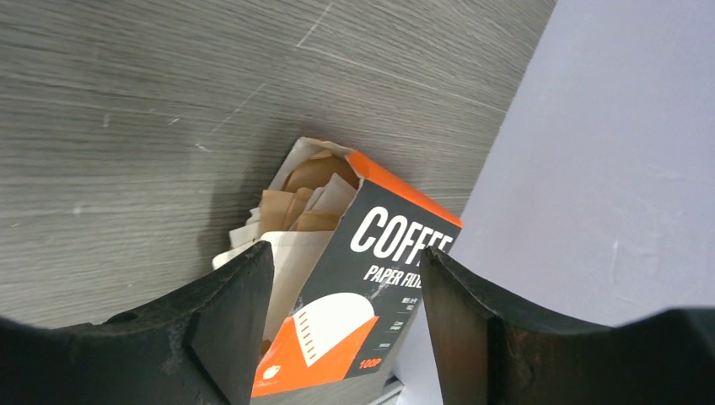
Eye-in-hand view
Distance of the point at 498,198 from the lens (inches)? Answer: It's 15.5 in away.
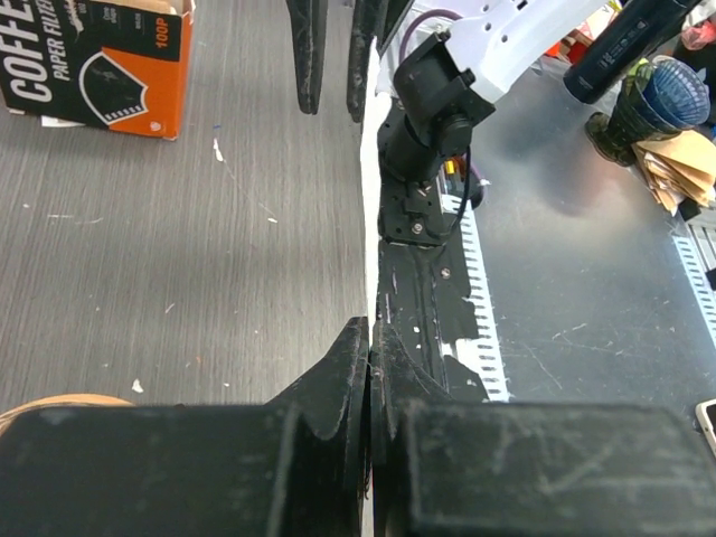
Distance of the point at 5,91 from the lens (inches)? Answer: It's 15.7 in away.
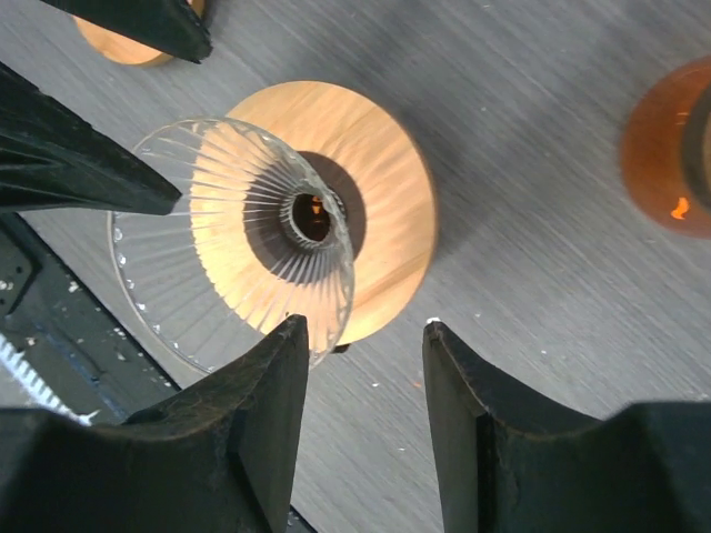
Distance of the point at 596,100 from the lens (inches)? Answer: It's 9.9 in away.
